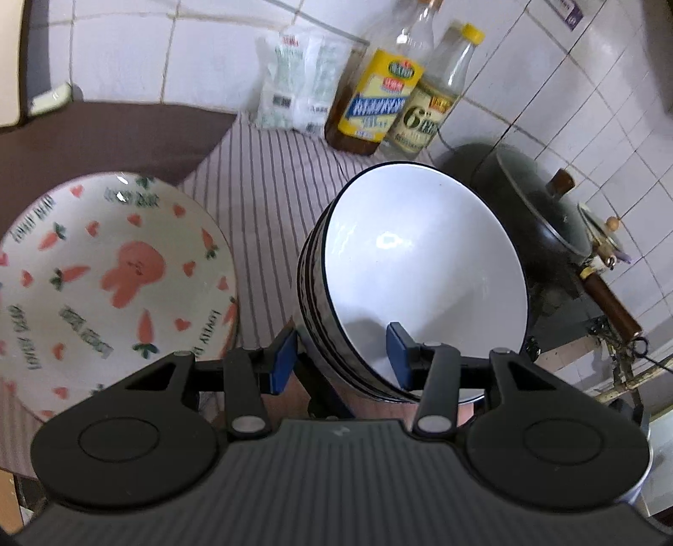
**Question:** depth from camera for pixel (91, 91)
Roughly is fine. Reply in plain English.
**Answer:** Around 281 mm.

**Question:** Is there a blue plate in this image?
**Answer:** No.

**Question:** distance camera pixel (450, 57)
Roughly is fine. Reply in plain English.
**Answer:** Close to 333 mm.

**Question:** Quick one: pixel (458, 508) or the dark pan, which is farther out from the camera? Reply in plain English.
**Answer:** The dark pan lies farther out.

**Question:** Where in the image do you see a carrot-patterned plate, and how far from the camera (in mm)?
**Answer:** (111, 273), 185 mm

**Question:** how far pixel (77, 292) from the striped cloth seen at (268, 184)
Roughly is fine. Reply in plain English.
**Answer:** The distance is about 223 mm.

